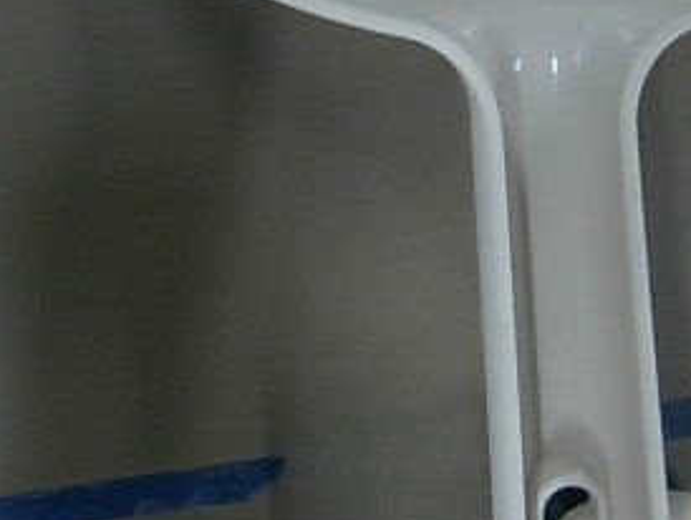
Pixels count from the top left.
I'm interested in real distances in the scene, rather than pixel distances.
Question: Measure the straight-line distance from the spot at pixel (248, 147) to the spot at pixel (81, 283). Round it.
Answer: Approx. 5 centimetres

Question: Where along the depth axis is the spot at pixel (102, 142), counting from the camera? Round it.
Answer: Approx. 27 centimetres

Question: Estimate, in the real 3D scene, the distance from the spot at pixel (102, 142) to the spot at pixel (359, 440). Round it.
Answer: Approx. 10 centimetres

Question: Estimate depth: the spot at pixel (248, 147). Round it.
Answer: Approx. 27 centimetres

